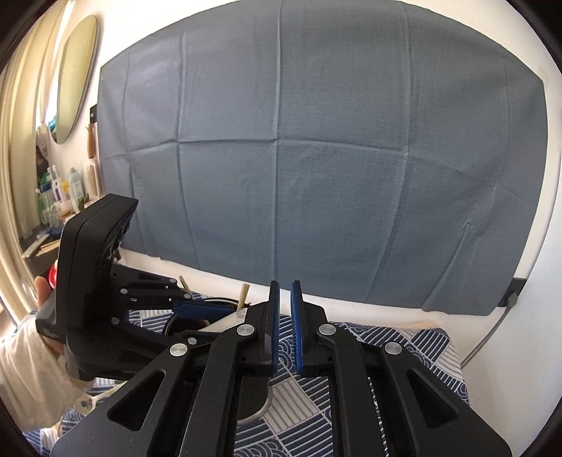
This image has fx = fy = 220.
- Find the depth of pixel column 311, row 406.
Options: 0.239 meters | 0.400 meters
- 0.239 meters
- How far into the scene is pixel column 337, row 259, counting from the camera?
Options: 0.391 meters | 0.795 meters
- 0.391 meters
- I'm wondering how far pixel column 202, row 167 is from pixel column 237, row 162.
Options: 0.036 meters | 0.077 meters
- 0.077 meters
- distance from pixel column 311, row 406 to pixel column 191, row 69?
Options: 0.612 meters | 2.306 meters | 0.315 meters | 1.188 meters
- 0.612 meters
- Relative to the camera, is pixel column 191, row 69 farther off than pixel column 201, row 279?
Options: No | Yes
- No
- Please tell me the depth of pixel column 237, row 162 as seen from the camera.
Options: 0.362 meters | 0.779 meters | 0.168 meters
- 0.362 meters
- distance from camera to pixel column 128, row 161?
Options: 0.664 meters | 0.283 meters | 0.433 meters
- 0.433 meters
